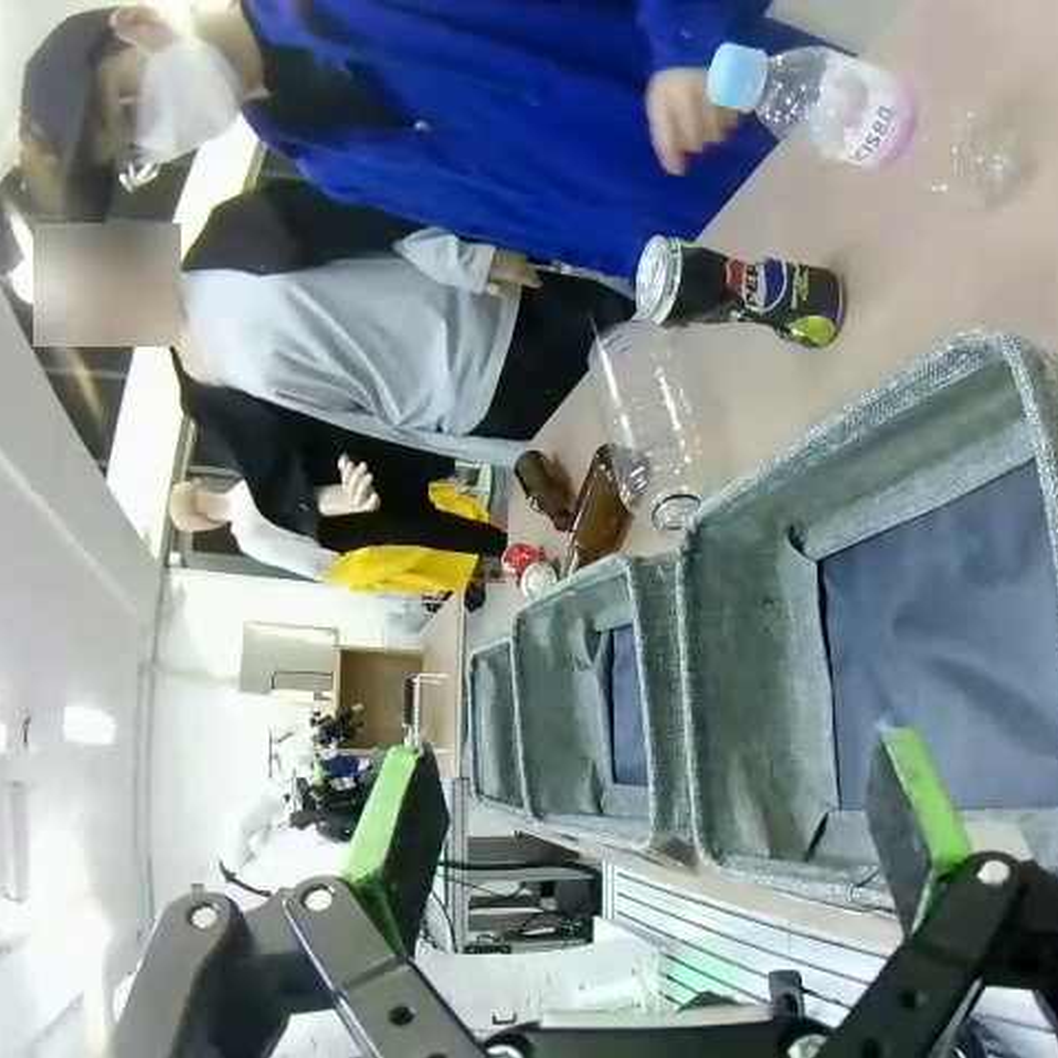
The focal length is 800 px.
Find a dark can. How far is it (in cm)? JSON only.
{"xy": [688, 286], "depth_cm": 46.9}
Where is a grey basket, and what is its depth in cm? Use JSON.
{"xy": [988, 409], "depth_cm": 34.4}
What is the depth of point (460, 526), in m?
1.510
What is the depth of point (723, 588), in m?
0.512
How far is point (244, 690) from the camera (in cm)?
537.2
